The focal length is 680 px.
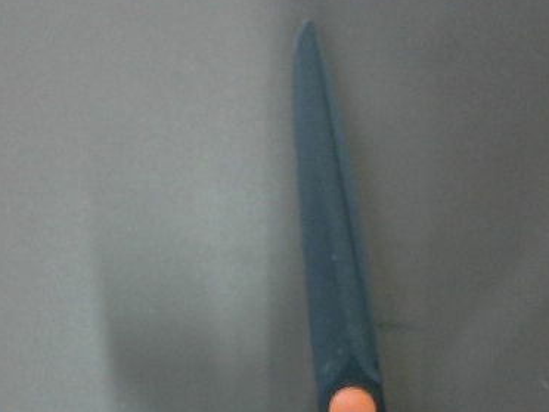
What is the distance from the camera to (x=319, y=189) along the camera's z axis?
0.142 metres

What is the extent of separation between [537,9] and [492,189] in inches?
1.48

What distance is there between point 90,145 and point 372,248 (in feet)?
0.214

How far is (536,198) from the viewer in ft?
0.471

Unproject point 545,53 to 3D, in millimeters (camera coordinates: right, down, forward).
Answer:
(56, -31, 141)

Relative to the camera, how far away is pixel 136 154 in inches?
5.94

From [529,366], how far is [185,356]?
7.7cm

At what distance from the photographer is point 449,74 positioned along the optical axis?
14.3 cm

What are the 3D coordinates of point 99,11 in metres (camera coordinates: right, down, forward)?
(-0.037, -0.041, 0.149)

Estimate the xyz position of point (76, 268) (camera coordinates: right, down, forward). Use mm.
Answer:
(-44, 14, 154)

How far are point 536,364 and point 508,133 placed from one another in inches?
2.00

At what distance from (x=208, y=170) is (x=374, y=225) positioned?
0.038 meters

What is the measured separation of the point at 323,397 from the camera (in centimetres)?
14.1

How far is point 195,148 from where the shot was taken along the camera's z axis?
14.9 cm

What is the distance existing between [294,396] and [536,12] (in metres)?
0.097

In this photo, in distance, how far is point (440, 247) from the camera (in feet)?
0.480

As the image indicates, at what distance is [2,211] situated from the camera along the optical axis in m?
0.155

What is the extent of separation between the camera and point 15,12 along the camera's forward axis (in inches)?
5.94
